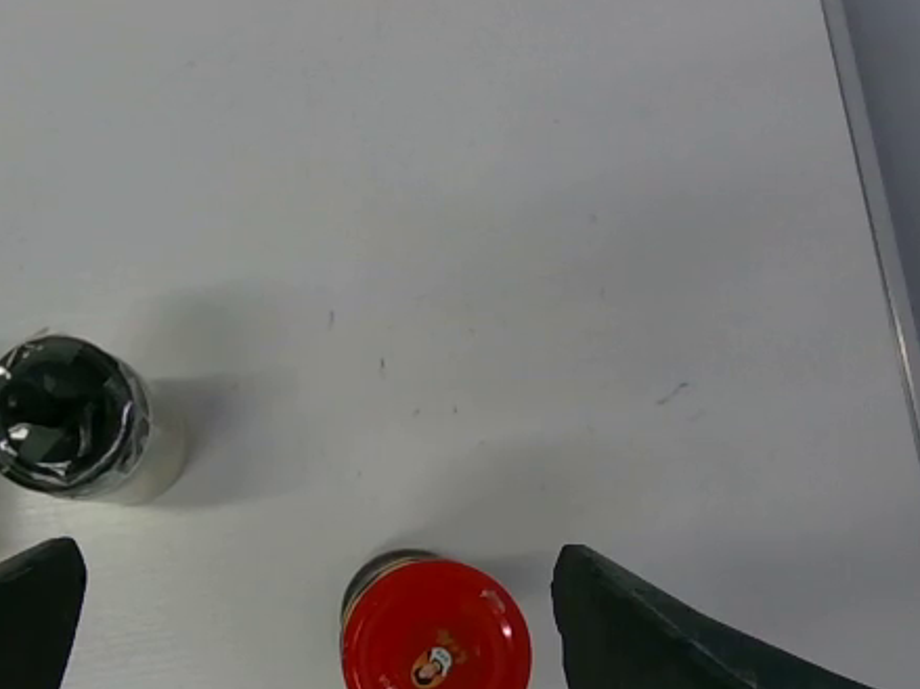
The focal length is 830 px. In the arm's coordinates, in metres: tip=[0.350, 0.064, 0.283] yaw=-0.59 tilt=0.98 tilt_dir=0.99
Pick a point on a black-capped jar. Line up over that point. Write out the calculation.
Black-capped jar: at (63, 415)
Going straight down, the gripper lands at: (353, 553)
Offset right in the picture: about -0.106 m
Offset up in the picture: about 0.053 m
Picture right, in the arm's axes = (cos(yaw), sin(yaw)) = (cos(-0.59), sin(-0.59)) = (0.831, -0.556)
Picture up, in the arm's axes = (-sin(yaw), cos(yaw)) = (0.556, 0.831)
Move = offset right * picture right + offset up * picture up = -0.106 * (0.831, -0.556) + 0.053 * (0.556, 0.831) = (-0.059, 0.103) m
Goal = tip + move = (0.350, 0.064) + (-0.059, 0.103) = (0.291, 0.167) m
Distance to move = sqrt((-0.059)^2 + 0.103^2) = 0.119 m
Lined up to begin with (within 0.02 m)? 0.119 >= 0.02, so no
